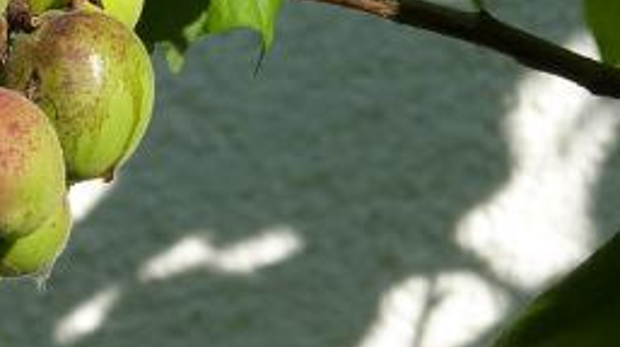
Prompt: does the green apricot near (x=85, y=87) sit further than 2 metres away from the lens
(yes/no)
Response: No

